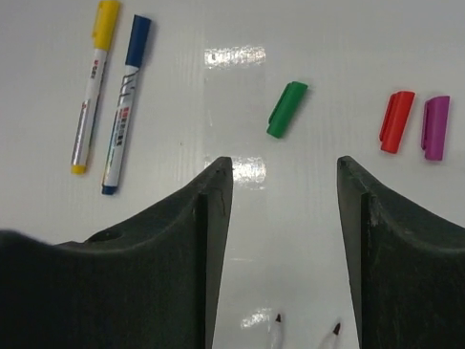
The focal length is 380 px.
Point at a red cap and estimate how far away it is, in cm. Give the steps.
Pixel: (400, 100)
Endpoints: (385, 151), (403, 91)
Size in the image = sqrt((403 - 385)^2 + (151 - 91)^2) = 63 px
True size: about 4.1 cm
Distance from the camera = focal length * true size / size in the image = 380 * 4.1 / 63 = 24.7 cm
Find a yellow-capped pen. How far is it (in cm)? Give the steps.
Pixel: (107, 11)
Endpoints: (74, 173), (110, 0)
Size in the image = sqrt((110 - 74)^2 + (173 - 0)^2) = 177 px
True size: about 13.9 cm
Distance from the camera = focal length * true size / size in the image = 380 * 13.9 / 177 = 29.8 cm
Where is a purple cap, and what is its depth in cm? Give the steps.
Pixel: (436, 107)
Endpoints: (431, 160), (437, 96)
Size in the image = sqrt((437 - 431)^2 + (160 - 96)^2) = 64 px
True size: about 4.1 cm
Distance from the camera = focal length * true size / size in the image = 380 * 4.1 / 64 = 24.3 cm
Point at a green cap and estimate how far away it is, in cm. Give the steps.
Pixel: (292, 96)
Endpoints: (271, 135), (299, 83)
Size in the image = sqrt((299 - 271)^2 + (135 - 83)^2) = 59 px
True size: about 4.1 cm
Distance from the camera = focal length * true size / size in the image = 380 * 4.1 / 59 = 26.4 cm
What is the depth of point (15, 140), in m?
0.311
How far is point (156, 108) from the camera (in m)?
0.287
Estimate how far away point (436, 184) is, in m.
0.241
